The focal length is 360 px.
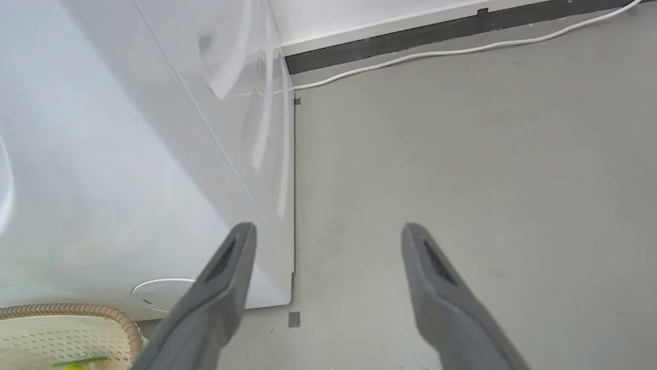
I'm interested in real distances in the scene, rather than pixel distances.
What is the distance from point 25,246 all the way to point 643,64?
0.904 m

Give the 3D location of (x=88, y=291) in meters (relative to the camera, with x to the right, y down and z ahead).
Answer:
(-0.266, 0.117, 0.380)

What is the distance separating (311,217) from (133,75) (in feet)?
1.281

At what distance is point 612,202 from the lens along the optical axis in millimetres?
485

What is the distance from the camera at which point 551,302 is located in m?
0.421

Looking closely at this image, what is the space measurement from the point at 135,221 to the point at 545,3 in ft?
2.609

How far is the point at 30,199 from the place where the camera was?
0.257 m

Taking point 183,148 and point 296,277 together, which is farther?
point 296,277

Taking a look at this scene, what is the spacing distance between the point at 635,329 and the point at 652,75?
451mm

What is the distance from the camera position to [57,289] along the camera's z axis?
37.3 cm

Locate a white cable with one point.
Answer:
(476, 47)

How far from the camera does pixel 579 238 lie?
0.463 metres

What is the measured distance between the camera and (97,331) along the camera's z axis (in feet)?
1.254

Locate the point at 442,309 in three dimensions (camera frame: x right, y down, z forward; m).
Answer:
(0.026, 0.028, 0.080)

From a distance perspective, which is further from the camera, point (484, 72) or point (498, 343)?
point (484, 72)

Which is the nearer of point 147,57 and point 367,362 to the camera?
point 147,57

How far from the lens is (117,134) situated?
217 mm

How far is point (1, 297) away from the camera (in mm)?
384
